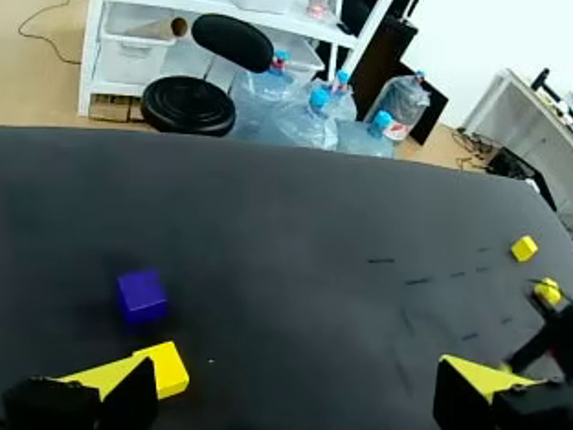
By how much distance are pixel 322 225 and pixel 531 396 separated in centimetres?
36.1

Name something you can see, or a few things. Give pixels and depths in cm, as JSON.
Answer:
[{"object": "purple cube", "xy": [144, 296], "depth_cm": 25.8}]

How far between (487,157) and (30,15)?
11.535 feet

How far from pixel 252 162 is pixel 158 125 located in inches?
29.34

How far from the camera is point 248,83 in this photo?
4.466ft

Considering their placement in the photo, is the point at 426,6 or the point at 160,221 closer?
the point at 160,221

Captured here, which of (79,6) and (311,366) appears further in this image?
(79,6)

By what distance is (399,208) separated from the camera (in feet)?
1.658

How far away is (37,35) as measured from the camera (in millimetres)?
1698

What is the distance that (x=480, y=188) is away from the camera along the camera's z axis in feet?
2.183

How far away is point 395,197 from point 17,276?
460mm

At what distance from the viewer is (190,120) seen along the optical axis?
113.0 centimetres

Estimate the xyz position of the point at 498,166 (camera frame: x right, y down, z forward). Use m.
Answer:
(1.542, -0.359, 2.502)

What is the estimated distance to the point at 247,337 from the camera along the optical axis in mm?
302

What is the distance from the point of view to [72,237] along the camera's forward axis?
29.5 cm

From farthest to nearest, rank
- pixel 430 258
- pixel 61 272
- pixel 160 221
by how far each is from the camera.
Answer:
pixel 430 258 > pixel 160 221 > pixel 61 272

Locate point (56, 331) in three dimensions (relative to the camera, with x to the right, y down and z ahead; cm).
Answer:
(-17.0, 8.5, 23.9)

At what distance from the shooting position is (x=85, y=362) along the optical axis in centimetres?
23.5
